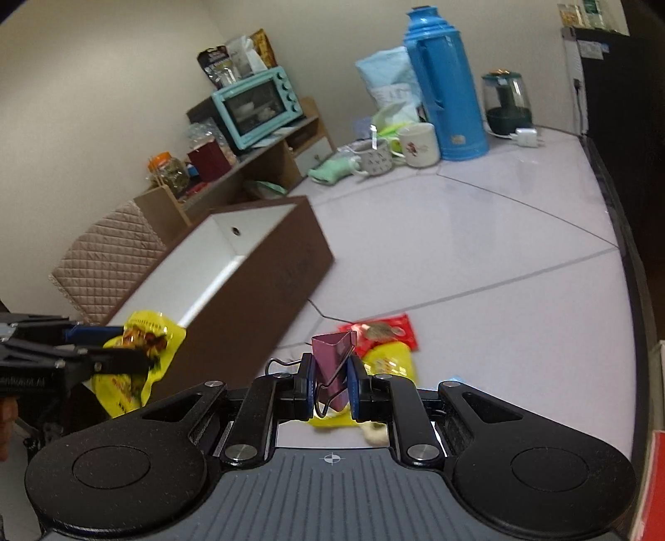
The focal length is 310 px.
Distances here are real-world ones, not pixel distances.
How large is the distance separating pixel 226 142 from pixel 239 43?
0.575 meters

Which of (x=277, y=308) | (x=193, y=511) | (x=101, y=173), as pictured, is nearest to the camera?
(x=193, y=511)

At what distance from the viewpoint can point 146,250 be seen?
99.6 centimetres

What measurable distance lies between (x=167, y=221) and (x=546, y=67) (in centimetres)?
153.1

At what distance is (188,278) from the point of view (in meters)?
0.527

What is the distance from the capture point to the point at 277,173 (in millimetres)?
1402

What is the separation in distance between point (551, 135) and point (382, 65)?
0.478 m

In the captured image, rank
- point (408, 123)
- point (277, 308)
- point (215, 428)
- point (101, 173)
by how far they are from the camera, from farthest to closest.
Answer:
point (101, 173)
point (408, 123)
point (277, 308)
point (215, 428)

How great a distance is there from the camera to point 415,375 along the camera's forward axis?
296mm

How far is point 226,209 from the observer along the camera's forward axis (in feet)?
1.719

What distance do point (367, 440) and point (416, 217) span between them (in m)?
0.363

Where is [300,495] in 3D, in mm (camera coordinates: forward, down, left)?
(45, 36, 5)

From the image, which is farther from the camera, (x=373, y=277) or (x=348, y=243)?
(x=348, y=243)

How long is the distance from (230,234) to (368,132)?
0.539m

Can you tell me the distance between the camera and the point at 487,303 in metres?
0.323

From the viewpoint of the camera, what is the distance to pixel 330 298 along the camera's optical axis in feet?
1.400

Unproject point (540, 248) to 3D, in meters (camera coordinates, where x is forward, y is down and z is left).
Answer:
(0.346, -0.053, -0.278)

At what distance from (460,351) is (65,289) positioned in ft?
3.653

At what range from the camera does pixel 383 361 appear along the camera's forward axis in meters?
0.296

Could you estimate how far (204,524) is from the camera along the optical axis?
3.6 cm

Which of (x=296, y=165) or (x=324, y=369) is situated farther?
(x=296, y=165)

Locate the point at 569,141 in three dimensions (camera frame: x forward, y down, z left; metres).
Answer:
(0.518, -0.352, -0.568)

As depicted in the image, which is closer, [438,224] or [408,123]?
[438,224]
